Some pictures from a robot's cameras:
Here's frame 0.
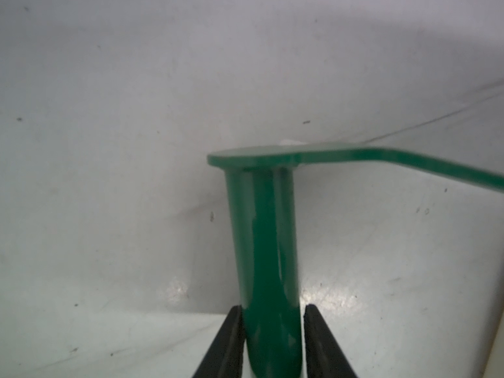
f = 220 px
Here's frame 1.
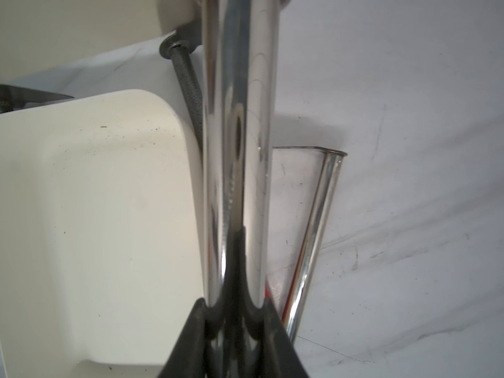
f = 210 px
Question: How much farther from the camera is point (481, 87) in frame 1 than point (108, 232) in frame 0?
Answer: 15.9 centimetres.

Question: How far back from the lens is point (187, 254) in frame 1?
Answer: 27.3 centimetres.

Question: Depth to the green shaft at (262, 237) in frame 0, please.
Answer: 7.2 centimetres.

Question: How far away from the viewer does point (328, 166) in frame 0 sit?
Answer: 8.9 centimetres.

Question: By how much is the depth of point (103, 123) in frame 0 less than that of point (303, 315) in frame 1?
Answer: 19.9 centimetres.

